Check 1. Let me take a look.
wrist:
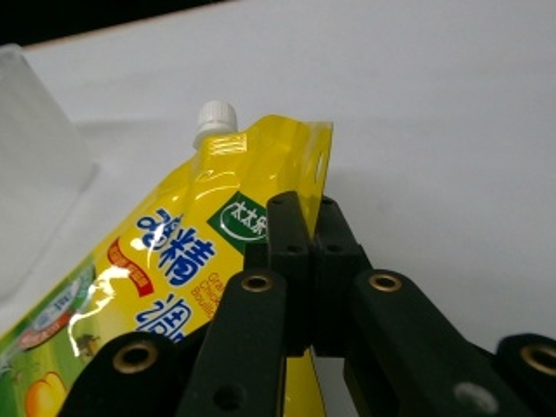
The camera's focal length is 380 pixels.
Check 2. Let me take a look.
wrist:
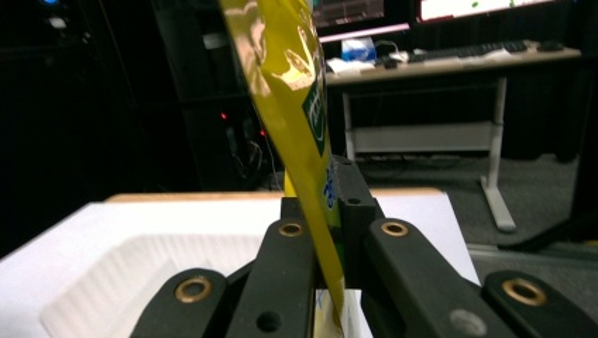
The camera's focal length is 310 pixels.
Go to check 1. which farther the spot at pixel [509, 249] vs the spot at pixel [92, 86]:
the spot at pixel [92, 86]
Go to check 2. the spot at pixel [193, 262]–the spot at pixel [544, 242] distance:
134.8 centimetres
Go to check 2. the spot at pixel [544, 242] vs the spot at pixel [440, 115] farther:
the spot at pixel [440, 115]
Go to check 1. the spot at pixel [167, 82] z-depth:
33.6 centimetres
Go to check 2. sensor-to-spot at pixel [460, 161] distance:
197.1 centimetres
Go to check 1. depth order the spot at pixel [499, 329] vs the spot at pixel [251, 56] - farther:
the spot at pixel [251, 56]
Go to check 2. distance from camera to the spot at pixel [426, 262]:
6.1 centimetres
